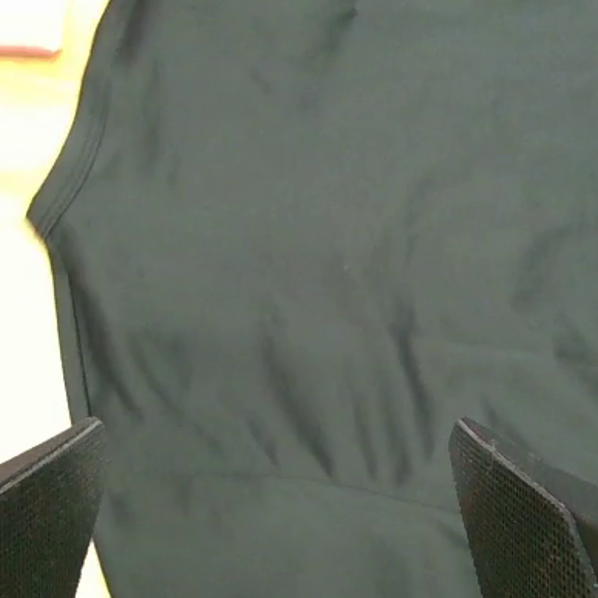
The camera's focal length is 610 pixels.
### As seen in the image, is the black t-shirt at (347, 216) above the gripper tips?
yes

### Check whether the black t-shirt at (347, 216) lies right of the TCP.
yes

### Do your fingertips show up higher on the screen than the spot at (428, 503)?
yes

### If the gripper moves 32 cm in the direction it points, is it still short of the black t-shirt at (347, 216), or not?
no

